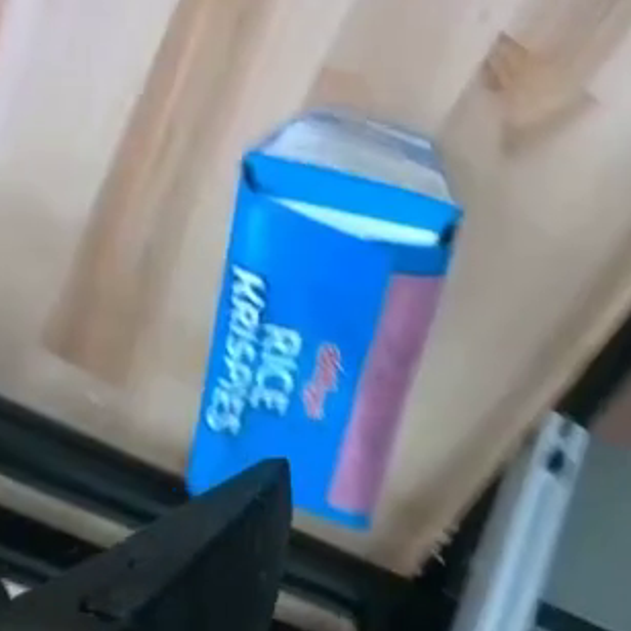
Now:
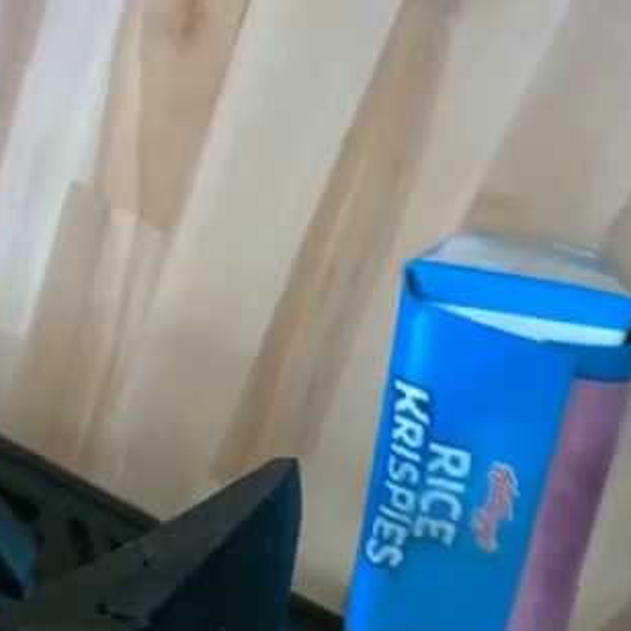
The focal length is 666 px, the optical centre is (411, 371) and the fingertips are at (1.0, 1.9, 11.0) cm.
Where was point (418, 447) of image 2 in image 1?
[254, 328]
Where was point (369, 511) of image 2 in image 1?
[209, 383]
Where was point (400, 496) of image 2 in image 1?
[238, 371]
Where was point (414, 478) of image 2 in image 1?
[251, 355]
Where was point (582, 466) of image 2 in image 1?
[399, 347]
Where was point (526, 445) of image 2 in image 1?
[350, 329]
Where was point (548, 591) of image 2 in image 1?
[367, 451]
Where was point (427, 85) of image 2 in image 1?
out of view
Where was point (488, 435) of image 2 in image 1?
[317, 320]
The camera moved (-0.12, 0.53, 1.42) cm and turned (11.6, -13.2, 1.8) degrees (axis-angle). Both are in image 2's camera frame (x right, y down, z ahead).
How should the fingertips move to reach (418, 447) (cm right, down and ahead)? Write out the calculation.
Match in image 1: (254, 328)
Lens distortion: small
Without the rotation = (254, 328) rotated by (-11.6, 13.2, -1.8) degrees = (411, 466)
Parallax in y = 466 − 447 = 19 px
Pixels from centre = 466 − 371 = 95 px
Depth = (focal length × move down − pixels from centre × move ahead) ÷ parallax = (666 × 0.53 − 95 × 1.42) ÷ 19 = (352.98 − 134.9) ÷ 19 = 218.08 ÷ 19 = 11.5 cm
Right of the camera = (x − centre x) × depth ÷ focal length = (418 − 411) × 11.5 ÷ 666 = 0.1 cm
Down from the camera = (y − centre y) × depth ÷ focal length = (447 − 371) × 11.5 ÷ 666 = 1.3 cm
Offset = (right, down, depth) − fingertips = (0.1, 1.3, 11.5) − (1.0, 1.9, 11.0) = (-0.9, -0.6, 0.5) cm
If I closed now, would that point be between the fingertips? maybe
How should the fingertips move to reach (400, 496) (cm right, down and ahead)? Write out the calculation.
Match in image 1: (238, 371)
Lens distortion: small
Without the rotation = (238, 371) rotated by (-11.6, 13.2, -1.8) degrees = (396, 509)
Parallax in y = 509 − 496 = 13 px
Pixels from centre = 509 − 371 = 138 px
Depth = (focal length × move down − pixels from centre × move ahead) ÷ parallax = (666 × 0.53 − 138 × 1.42) ÷ 13 = (352.98 − 195.96) ÷ 13 = 157.02 ÷ 13 = 12.1 cm
Right of the camera = (x − centre x) × depth ÷ focal length = (400 − 411) × 12.1 ÷ 666 = -0.2 cm
Down from the camera = (y − centre y) × depth ÷ focal length = (496 − 371) × 12.1 ÷ 666 = 2.3 cm
Offset = (right, down, depth) − fingertips = (-0.2, 2.3, 12.1) − (1.0, 1.9, 11.0) = (-1.2, 0.4, 1.1) cm
If I closed now, would that point be between the fingertips? maybe
